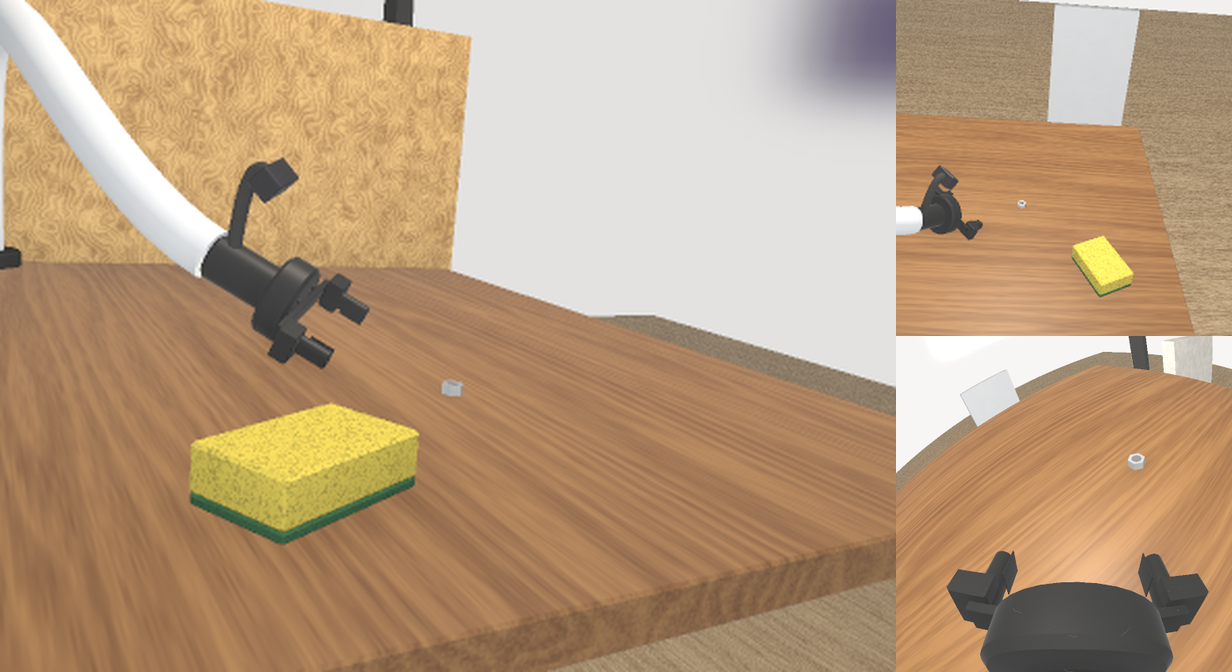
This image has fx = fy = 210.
Checking the spot at (1107, 487) against the spot at (1204, 389), the farther from the camera turns out to be the spot at (1204, 389).
The real-world distance between the nut seen at (1136, 465) and the spot at (1137, 468) is approximately 0.4 centimetres.
The Euclidean distance from the spot at (1204, 389) to the spot at (1093, 551) measures 36.2 centimetres.
